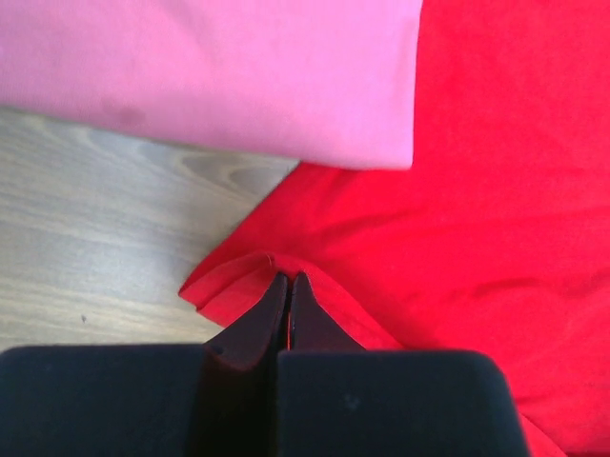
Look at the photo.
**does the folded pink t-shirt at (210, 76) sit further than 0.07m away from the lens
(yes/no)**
yes

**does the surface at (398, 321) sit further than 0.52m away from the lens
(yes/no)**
no

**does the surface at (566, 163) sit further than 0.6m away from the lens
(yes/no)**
no

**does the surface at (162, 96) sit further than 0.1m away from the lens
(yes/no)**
yes

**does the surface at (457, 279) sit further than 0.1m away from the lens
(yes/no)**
yes

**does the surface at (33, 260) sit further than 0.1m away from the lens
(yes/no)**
yes

